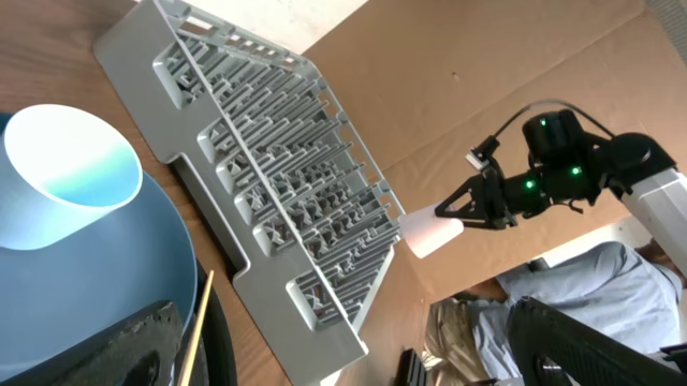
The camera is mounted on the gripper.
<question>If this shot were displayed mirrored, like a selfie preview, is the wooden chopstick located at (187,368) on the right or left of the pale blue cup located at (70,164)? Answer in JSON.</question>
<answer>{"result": "left"}</answer>
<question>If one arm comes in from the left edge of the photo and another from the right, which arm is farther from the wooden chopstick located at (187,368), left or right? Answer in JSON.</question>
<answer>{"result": "right"}</answer>
